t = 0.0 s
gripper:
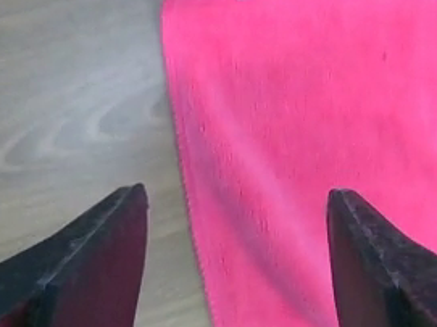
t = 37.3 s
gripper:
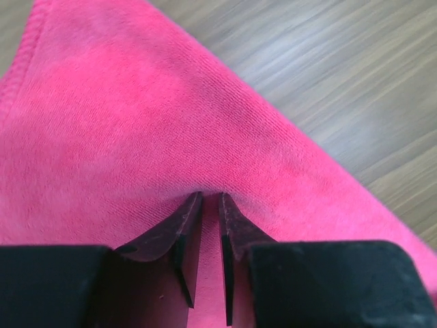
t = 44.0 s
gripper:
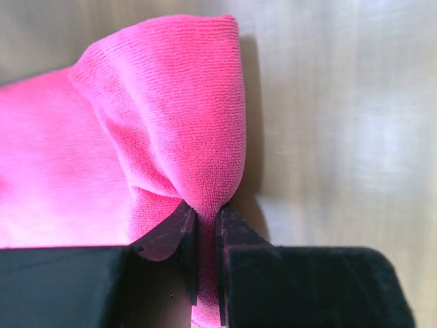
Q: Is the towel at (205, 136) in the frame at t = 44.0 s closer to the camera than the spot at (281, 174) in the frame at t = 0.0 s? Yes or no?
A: yes
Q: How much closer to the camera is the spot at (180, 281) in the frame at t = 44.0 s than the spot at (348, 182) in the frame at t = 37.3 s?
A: 10.4 cm
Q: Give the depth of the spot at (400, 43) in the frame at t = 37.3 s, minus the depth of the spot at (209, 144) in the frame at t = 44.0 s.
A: 4.1 cm
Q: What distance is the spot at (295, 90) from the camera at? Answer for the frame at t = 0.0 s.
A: approx. 29.7 cm
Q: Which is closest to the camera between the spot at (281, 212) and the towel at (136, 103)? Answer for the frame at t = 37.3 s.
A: the towel at (136, 103)
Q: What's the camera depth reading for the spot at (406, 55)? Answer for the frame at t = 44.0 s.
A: approx. 11.9 cm
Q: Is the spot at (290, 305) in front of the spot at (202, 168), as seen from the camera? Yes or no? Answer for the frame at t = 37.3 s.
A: yes
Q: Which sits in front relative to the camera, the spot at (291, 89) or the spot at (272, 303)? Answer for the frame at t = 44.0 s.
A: the spot at (272, 303)
